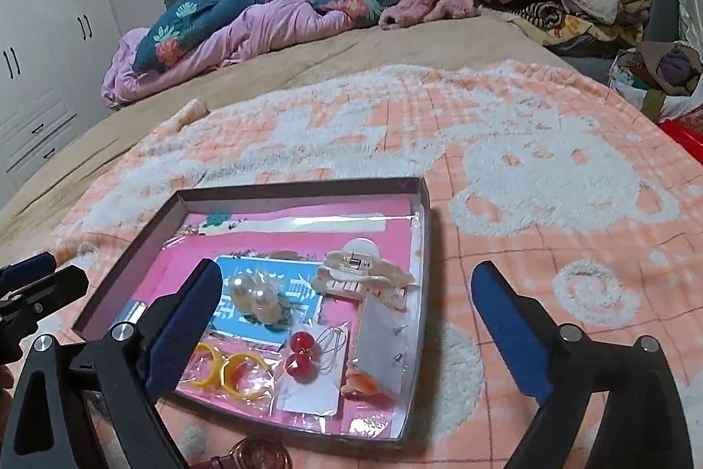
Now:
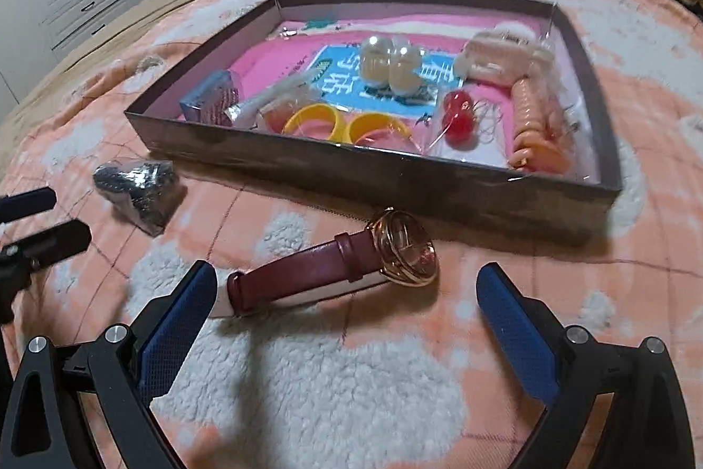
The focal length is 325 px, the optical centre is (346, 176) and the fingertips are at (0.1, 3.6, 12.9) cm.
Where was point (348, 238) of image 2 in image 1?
[218, 459]
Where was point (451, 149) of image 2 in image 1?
[296, 383]
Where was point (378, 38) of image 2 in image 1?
[242, 278]
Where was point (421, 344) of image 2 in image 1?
out of view
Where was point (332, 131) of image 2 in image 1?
[212, 370]
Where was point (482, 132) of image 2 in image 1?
[321, 365]
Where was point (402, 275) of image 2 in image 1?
out of view
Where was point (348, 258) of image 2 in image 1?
out of view
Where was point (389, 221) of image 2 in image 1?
[245, 447]
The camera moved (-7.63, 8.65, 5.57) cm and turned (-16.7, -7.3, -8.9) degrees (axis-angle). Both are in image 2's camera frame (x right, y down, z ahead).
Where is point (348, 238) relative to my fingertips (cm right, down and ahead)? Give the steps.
In image 1: (218, 459)
Lens distortion: too large to triangulate
Estimated depth ≈ 11.6 cm
Right of the camera = (x - centre x) × depth / focal length = (348 - 346) × 11.6 / 325 = 0.1 cm
Down from the camera = (y - centre y) × depth / focal length = (238 - 176) × 11.6 / 325 = 2.2 cm
Offset = (right, down, depth) - fingertips = (0.1, 2.2, 11.6) - (0.1, 3.6, 12.9) = (0.0, -1.4, -1.3) cm
Would closing now pinch that exact spot? maybe
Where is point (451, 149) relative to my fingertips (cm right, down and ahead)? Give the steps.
In image 1: (296, 383)
Lens distortion: too large to triangulate
Estimated depth ≈ 15.8 cm
Right of the camera ≈ 5.3 cm
Down from the camera ≈ -1.4 cm
Offset = (right, down, depth) - fingertips = (5.3, -1.4, 15.8) - (0.1, 3.6, 12.9) = (5.2, -5.0, 2.9) cm
Would closing now pinch that exact spot? no
